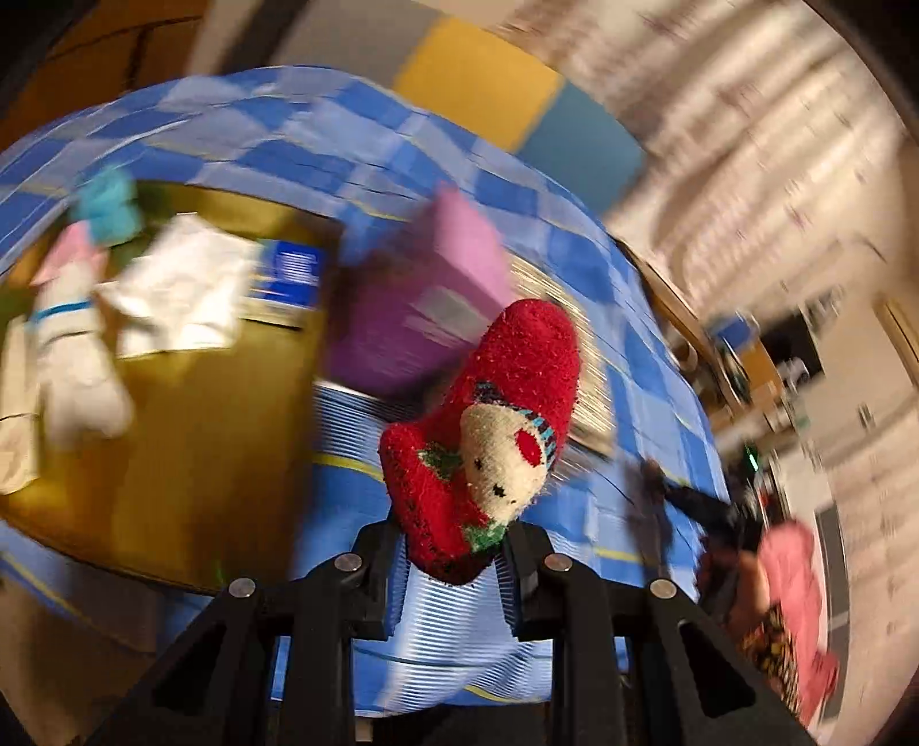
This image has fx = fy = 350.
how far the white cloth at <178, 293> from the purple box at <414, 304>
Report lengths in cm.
15.7 cm

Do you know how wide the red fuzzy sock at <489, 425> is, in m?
0.036 m

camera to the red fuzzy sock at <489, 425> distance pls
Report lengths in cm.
8.7 cm

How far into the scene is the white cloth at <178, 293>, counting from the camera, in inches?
6.7 in

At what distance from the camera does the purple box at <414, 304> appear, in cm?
18.0 cm

